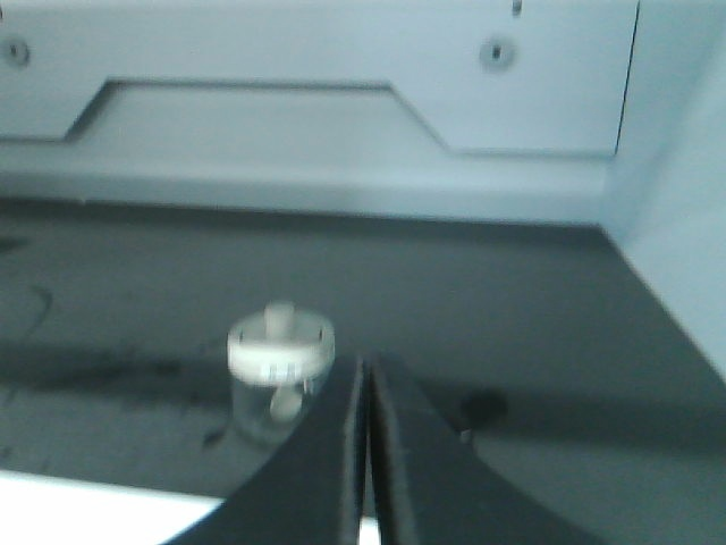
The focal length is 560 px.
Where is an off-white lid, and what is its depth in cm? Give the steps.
Position in the image: (280, 345)
Opposite edges: (228, 344), (334, 344)
Size in the image = 334 - 228 = 106 px
Physical size ≈ 7.8 cm
Depth = focal length · physical size / size in the image = 560 · 7.8 / 106 = 41.2 cm
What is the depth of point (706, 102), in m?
0.63
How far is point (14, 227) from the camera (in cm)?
97.0
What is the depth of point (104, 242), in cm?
89.1
